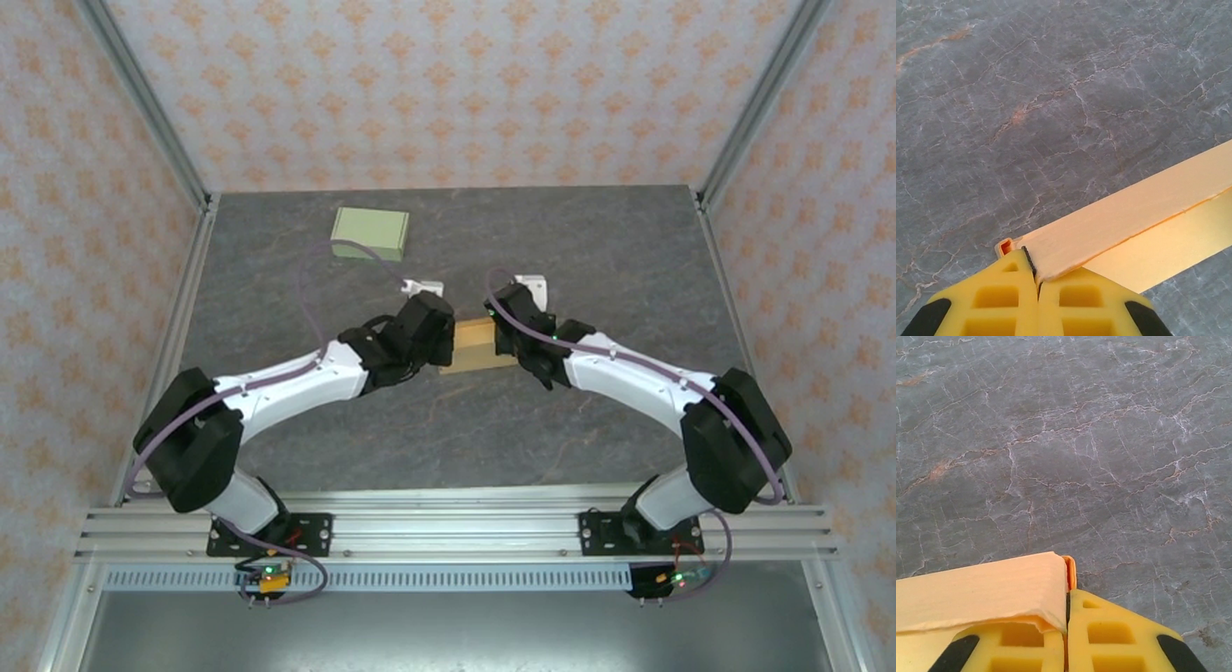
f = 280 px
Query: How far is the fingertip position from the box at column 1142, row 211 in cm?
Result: 4.2 centimeters
